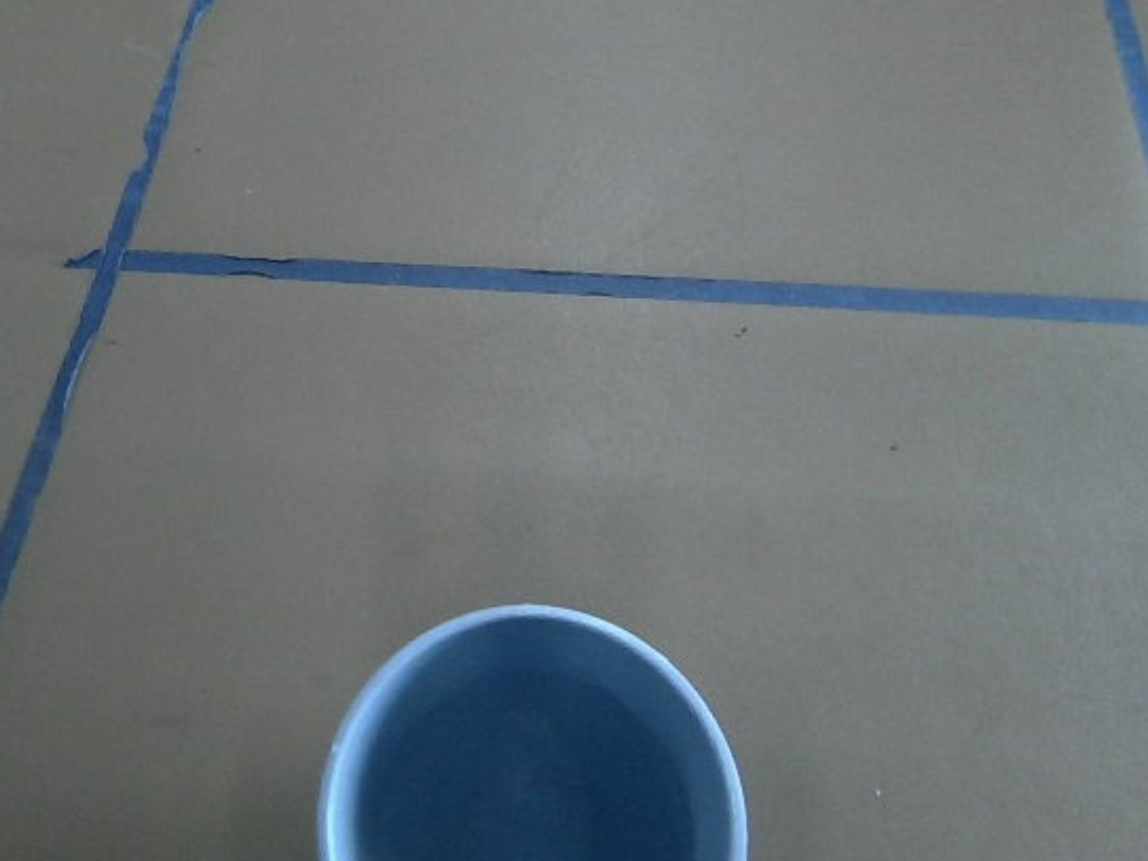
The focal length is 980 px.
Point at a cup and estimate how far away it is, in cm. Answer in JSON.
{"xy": [533, 785], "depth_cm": 26.5}
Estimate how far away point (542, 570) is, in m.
0.314
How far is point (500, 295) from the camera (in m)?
0.363
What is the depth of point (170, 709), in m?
0.300
